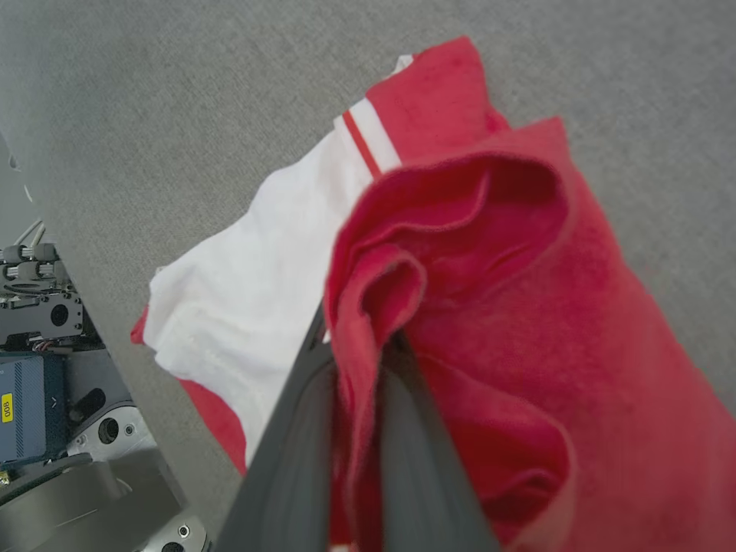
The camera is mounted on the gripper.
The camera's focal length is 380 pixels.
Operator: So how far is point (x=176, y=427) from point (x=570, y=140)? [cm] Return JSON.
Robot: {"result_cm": 20.4}
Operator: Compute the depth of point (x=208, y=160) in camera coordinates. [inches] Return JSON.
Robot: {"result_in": 6.9}
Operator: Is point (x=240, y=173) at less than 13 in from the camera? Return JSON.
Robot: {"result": true}
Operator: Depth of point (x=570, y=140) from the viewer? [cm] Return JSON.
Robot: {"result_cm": 14.4}
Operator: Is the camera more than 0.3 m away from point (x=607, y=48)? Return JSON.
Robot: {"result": false}
